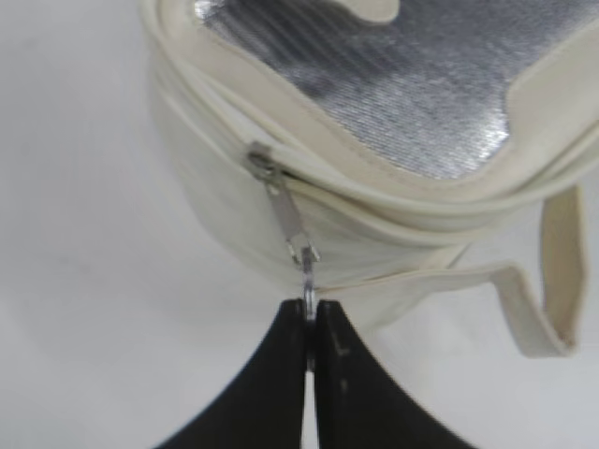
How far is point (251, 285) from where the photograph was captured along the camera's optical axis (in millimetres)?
245

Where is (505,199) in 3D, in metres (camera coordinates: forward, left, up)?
(0.127, -0.057, 0.003)

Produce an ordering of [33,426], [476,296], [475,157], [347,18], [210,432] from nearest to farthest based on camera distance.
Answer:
1. [210,432]
2. [475,157]
3. [347,18]
4. [33,426]
5. [476,296]

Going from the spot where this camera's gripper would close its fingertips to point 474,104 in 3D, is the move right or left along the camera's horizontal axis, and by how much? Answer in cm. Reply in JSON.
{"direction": "right", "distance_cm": 4.9}

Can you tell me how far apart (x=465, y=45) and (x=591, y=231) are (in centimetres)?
17.9

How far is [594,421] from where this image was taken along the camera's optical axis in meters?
0.22

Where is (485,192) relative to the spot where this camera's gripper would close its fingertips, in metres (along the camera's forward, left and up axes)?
(0.006, -0.048, 0.040)

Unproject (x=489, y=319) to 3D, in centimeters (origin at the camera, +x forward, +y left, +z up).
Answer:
(24.1, -9.9, -5.7)

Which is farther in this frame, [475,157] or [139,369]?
[139,369]

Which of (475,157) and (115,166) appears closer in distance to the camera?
(475,157)

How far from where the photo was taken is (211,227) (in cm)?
25.5

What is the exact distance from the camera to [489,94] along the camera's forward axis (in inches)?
5.48

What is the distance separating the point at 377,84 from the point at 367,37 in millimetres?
19

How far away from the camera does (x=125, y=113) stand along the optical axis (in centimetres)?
29.7

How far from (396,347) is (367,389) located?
16.4cm

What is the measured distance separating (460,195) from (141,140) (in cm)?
21.9

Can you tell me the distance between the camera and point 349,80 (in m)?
0.14

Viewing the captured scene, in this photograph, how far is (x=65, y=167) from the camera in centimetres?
27.6

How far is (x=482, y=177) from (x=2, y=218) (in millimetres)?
253

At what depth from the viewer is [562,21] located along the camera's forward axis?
15.0cm

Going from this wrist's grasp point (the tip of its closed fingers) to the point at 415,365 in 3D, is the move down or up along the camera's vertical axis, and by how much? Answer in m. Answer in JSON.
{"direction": "down", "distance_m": 0.042}

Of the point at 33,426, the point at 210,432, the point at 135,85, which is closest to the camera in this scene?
the point at 210,432

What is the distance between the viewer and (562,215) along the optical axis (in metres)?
0.27

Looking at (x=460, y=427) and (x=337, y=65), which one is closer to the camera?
(x=337, y=65)

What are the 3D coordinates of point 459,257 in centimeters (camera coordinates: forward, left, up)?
(25.6, -8.8, -2.7)

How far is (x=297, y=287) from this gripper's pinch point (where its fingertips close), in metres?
0.12

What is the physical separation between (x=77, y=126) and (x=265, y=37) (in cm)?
19.4
